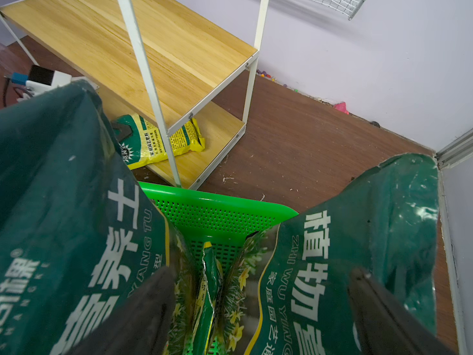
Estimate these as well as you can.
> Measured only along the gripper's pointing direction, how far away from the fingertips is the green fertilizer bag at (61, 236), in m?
0.016 m
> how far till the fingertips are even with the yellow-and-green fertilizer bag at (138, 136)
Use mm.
299 mm
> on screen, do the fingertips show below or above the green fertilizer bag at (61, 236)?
below
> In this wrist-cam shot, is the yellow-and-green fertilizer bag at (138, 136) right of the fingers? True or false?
false
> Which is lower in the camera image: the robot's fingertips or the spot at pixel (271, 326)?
the spot at pixel (271, 326)
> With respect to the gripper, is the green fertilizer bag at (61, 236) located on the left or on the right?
left
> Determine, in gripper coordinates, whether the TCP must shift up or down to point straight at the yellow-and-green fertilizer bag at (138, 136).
down
